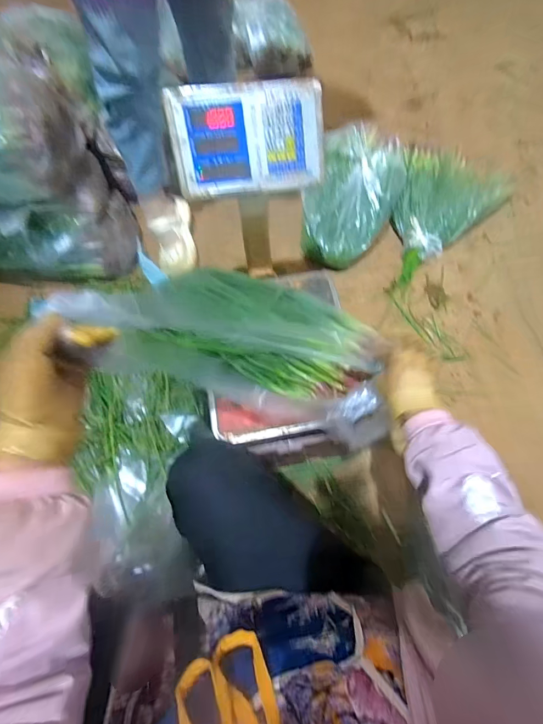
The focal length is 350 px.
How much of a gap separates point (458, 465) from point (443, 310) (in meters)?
0.70

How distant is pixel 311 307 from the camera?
63.8 cm

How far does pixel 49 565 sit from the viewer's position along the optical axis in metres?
0.26

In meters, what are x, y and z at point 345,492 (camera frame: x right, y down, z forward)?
(0.176, 0.307, 0.823)

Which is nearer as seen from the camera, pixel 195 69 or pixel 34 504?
pixel 34 504

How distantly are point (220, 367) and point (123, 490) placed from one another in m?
0.38

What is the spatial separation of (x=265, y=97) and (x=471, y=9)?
6.141ft

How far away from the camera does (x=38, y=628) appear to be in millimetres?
259

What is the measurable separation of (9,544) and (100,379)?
69.1 centimetres

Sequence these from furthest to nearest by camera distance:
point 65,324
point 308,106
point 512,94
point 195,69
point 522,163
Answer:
point 512,94
point 522,163
point 195,69
point 308,106
point 65,324

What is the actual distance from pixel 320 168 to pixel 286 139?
70 mm

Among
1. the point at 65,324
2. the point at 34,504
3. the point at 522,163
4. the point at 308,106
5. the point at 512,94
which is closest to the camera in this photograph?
the point at 34,504

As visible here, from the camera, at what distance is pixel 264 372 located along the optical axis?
64.8 cm

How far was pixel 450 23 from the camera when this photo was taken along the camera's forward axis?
1.52m

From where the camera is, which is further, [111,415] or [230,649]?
[111,415]

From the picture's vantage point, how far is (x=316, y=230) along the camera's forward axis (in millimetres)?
972

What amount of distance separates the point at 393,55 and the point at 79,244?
4.909ft

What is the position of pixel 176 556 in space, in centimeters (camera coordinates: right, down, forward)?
(-17.0, 35.2, 64.6)

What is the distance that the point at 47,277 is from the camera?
3.293 feet

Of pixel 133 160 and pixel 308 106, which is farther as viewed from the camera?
pixel 133 160

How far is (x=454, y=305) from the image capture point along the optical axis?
0.98 metres

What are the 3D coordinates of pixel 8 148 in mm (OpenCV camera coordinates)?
(-532, -435, 723)

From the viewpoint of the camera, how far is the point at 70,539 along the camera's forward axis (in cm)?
27.8
